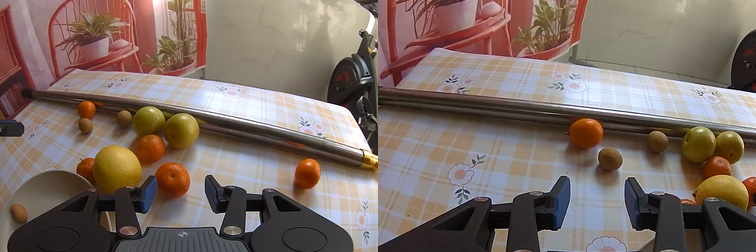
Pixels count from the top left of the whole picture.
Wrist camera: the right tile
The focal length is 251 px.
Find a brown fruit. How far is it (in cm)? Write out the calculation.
Pixel: (610, 159)
Edge pixels: (610, 147), (610, 172)
Span in the image = 172 − 147 = 25 px
Actual span ≈ 2.8 cm
Distance = focal length × actual span / span in the image = 251 × 2.8 / 25 = 28.1 cm
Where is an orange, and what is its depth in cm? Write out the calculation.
Pixel: (586, 133)
Edge pixels: (569, 133), (603, 133)
Span in the image = 603 − 569 = 34 px
Actual span ≈ 4.1 cm
Distance = focal length × actual span / span in the image = 251 × 4.1 / 34 = 30.3 cm
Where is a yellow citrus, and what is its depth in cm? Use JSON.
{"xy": [723, 192], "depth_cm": 22.5}
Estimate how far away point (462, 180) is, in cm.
24.1
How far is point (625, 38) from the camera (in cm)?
136.7
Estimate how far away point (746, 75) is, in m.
1.187
